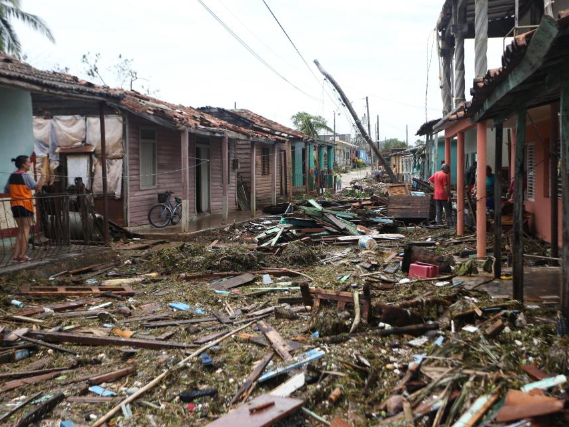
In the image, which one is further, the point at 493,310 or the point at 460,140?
the point at 460,140

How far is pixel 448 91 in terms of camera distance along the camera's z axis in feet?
49.9

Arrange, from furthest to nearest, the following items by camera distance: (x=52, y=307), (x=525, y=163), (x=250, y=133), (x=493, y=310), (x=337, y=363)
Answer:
(x=250, y=133), (x=525, y=163), (x=52, y=307), (x=493, y=310), (x=337, y=363)

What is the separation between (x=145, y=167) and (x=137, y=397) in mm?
11120

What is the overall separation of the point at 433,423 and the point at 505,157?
1612cm

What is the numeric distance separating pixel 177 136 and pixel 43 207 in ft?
24.2

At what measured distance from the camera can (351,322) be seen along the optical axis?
552 cm

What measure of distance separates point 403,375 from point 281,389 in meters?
1.09

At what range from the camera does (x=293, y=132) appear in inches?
1030

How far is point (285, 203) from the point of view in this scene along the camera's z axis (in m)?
18.6

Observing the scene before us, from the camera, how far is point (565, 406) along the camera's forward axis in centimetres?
318

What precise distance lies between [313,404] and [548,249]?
293 inches

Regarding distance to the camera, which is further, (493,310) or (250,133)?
(250,133)

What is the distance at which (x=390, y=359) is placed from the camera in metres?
4.66

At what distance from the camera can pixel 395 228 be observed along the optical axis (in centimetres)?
1449

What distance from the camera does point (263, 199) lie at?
931 inches

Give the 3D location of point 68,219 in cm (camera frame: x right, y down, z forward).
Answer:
(-410, 12, 940)

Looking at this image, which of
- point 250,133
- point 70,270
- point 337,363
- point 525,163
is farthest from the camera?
point 250,133

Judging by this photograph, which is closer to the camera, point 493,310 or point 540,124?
point 493,310

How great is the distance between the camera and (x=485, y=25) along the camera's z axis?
10767 millimetres

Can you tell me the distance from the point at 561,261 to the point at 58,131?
13074mm

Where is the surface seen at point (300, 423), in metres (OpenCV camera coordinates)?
(0.12, 1.56, 3.62)

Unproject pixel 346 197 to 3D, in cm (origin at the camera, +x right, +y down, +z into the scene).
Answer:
(326, -86, 2564)
